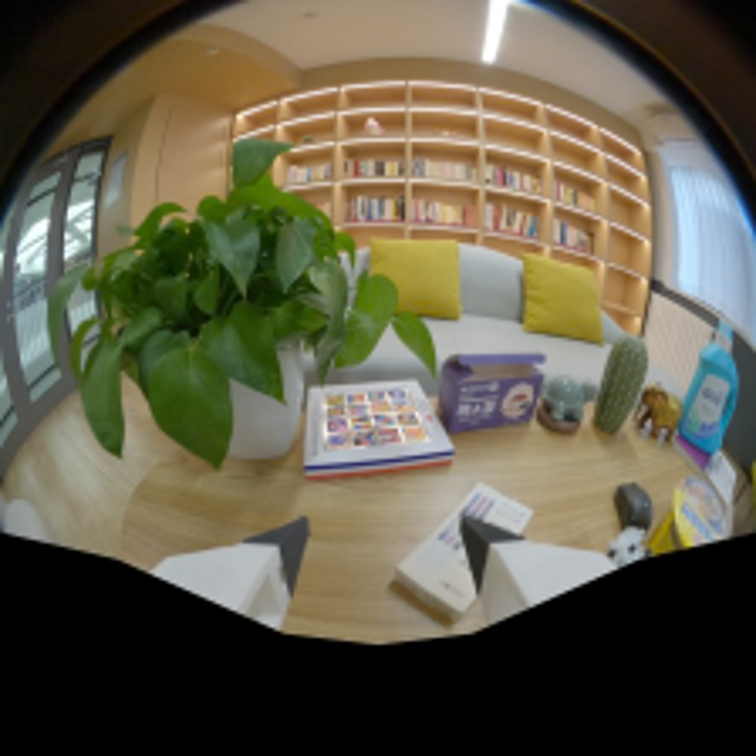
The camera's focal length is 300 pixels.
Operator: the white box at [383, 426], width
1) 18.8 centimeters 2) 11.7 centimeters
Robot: 1)
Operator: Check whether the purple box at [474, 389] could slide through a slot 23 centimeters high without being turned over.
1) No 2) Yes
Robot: 2)
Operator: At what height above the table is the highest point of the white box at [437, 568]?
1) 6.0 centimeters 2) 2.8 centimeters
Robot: 2)
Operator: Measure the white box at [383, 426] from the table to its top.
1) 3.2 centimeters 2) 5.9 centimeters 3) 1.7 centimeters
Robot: 1)
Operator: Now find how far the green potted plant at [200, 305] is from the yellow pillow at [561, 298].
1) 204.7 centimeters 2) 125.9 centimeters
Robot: 2)
